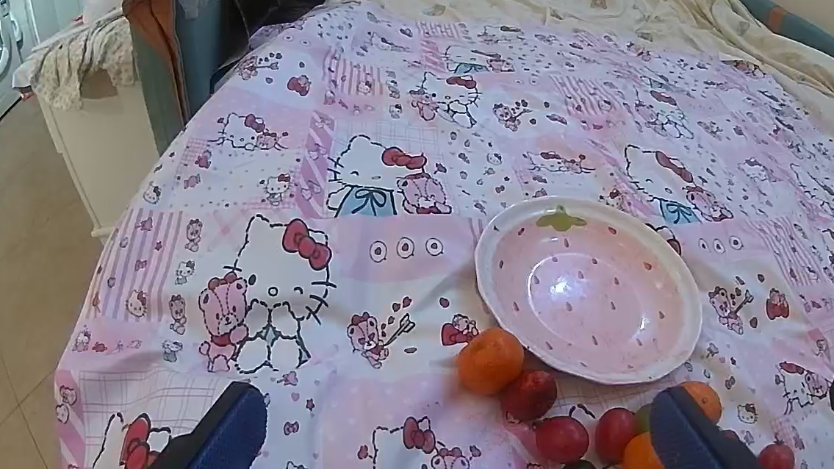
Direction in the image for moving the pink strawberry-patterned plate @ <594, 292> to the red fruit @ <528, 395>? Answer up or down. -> Down.
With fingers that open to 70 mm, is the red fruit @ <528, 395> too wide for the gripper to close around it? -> No.
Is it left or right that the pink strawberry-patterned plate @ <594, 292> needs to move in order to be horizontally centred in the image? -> Left.
